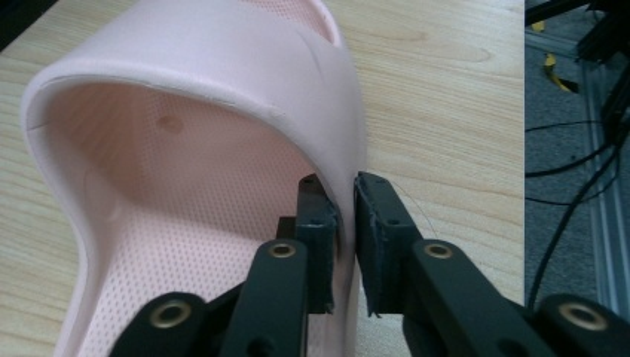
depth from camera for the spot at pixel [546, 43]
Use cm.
Around 91.4 cm
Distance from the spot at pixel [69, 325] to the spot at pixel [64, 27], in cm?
Around 16.6 cm
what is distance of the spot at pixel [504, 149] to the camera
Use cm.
Around 16.8 cm
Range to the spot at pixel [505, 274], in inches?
Around 5.5 in
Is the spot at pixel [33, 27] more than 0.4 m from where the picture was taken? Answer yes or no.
No
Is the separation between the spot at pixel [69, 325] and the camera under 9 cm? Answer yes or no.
No
